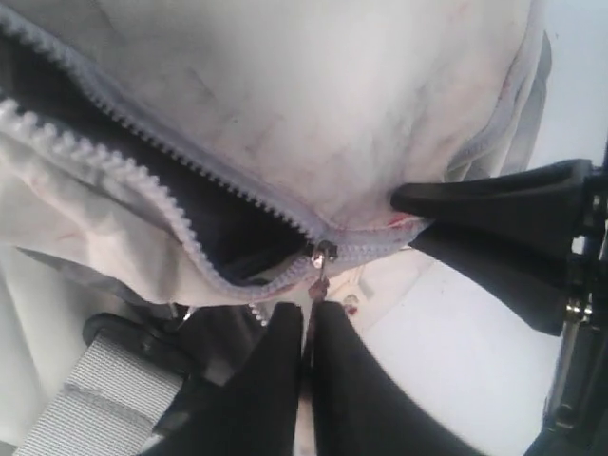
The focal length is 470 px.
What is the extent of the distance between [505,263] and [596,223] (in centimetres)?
3.3

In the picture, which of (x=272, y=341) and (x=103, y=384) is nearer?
(x=272, y=341)

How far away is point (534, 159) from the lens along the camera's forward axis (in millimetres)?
403

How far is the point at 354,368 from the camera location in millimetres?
85

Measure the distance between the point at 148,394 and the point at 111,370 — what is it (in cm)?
1.8

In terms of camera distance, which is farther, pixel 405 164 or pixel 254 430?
pixel 405 164

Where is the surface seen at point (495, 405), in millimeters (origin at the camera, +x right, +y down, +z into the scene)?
(159, 163, 389)

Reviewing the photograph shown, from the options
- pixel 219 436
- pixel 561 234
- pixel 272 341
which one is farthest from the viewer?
pixel 561 234

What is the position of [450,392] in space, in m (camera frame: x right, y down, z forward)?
(0.113, 0.141, 0.359)

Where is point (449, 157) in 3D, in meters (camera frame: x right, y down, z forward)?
(0.066, -0.022, 0.211)

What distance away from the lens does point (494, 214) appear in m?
0.17

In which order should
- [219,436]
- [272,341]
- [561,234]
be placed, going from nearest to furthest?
[219,436], [272,341], [561,234]

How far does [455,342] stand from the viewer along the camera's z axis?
360mm

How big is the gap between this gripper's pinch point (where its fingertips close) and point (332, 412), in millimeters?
43

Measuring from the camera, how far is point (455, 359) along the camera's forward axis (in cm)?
36.0

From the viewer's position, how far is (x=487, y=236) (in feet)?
0.60

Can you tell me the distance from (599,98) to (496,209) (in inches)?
14.67

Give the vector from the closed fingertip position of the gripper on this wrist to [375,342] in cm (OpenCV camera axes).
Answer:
(4.8, 6.0, 19.8)

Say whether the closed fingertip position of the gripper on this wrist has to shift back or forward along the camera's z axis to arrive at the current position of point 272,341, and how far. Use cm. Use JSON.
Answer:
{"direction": "back", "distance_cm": 2.6}

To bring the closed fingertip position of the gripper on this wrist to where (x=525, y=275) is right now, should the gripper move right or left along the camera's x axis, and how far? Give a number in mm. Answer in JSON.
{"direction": "right", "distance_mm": 80}

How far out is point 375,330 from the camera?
1.040ft

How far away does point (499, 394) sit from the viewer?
390 millimetres

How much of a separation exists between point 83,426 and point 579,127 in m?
0.46

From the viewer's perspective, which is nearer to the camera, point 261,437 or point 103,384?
point 261,437

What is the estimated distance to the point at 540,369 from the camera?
1.375 feet

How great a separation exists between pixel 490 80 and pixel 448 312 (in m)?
0.19

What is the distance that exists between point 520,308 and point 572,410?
47 mm
